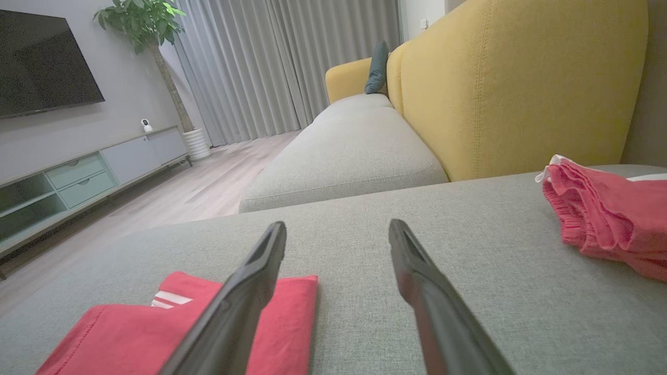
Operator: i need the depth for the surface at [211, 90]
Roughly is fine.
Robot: about 3.8 meters
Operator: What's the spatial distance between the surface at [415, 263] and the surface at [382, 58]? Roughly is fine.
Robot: about 2.5 meters
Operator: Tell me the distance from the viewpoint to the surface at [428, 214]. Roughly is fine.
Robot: about 0.3 meters
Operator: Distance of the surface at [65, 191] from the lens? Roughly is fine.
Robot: about 1.7 meters
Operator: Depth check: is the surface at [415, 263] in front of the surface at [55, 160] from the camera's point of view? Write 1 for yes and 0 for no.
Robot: 1
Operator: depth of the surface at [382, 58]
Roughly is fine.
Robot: about 2.2 meters
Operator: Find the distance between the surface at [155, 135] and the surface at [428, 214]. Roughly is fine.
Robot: about 3.1 meters
